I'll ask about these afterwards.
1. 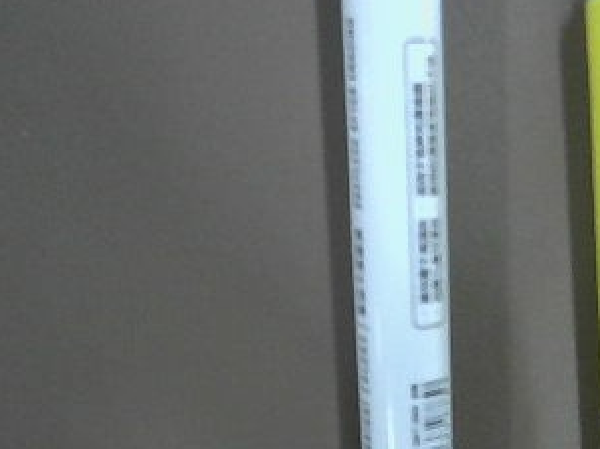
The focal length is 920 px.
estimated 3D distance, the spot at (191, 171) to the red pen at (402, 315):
4.3 centimetres
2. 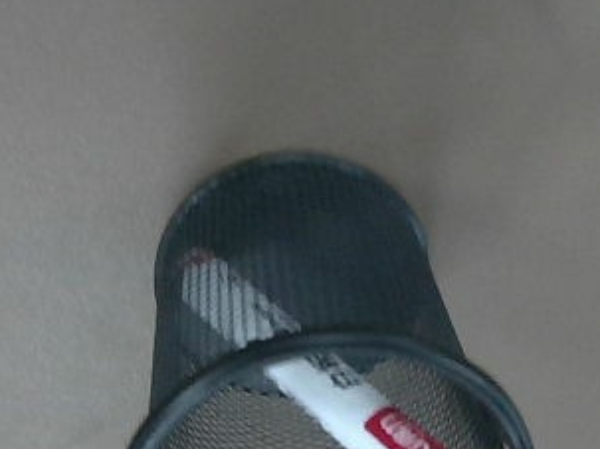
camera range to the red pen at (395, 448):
20.8 centimetres
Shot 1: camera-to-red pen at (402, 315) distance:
14.2 centimetres
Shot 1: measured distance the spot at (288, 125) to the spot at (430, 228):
3.1 centimetres
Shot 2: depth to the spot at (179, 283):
23.3 centimetres
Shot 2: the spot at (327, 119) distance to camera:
26.2 centimetres
